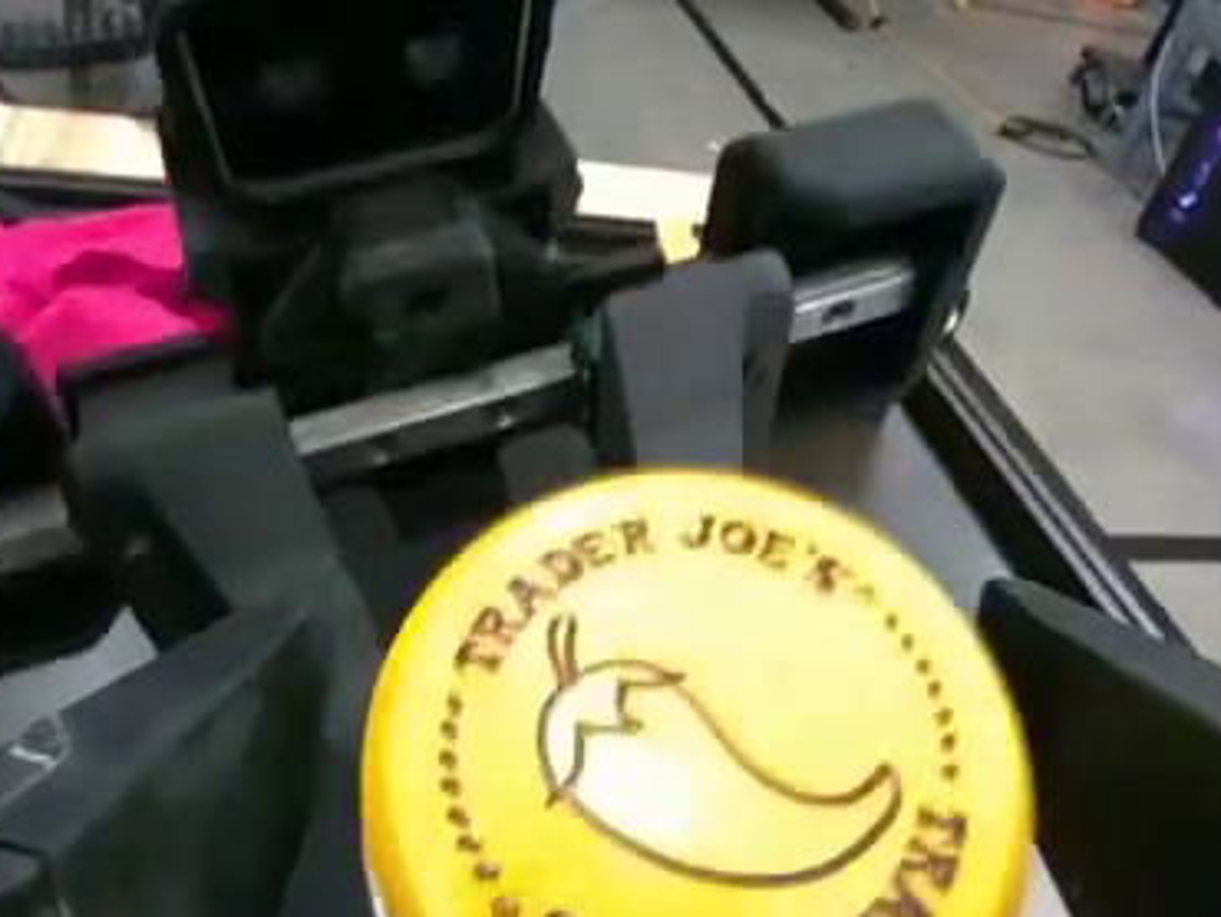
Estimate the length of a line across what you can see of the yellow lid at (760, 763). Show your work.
Actual size ≈ 4.9 cm
Edge pixels: (364, 763), (1024, 763)
Size in the image = 1024 - 364 = 660 px
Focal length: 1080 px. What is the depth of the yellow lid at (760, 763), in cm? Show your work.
Depth = focal length × actual size / size in the image = 1080 × 4.9 / 660 = 8.0 cm
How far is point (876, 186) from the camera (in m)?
0.160
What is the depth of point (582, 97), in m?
3.138
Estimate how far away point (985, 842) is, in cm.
7.7
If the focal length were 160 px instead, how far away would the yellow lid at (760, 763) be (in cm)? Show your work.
Depth = focal length × actual size / size in the image = 160 × 4.9 / 660 = 1.2 cm
